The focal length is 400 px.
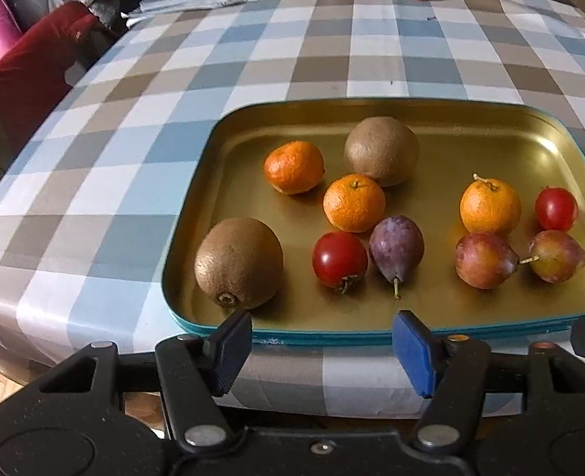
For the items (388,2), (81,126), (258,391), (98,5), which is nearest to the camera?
(258,391)

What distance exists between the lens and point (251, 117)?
34.3 cm

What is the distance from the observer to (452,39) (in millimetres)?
456

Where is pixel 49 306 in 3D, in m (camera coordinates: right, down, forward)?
(-0.201, 0.057, 0.278)

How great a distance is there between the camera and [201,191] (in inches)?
11.88

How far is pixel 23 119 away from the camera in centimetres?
49.9

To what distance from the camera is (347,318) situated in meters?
0.242

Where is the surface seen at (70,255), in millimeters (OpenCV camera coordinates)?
(-196, 16, 308)

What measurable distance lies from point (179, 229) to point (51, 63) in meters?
0.558

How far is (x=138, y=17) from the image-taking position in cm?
69.6

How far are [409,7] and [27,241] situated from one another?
62.5 cm

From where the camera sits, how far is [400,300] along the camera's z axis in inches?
9.61

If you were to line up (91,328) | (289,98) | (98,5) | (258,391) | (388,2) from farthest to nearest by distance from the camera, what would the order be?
(98,5)
(388,2)
(289,98)
(91,328)
(258,391)

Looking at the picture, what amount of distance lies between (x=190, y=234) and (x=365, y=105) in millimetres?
183

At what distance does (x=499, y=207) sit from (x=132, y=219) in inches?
11.35

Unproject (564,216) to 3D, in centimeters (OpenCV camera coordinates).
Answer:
(19.3, -1.4, 23.3)

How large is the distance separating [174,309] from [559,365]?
21.1cm

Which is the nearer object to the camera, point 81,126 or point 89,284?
point 89,284

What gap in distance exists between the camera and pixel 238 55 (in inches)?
19.10

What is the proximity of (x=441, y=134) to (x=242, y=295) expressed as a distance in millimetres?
230

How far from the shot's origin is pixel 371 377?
0.218 meters

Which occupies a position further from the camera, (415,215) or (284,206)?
(284,206)

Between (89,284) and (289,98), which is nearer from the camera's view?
(89,284)
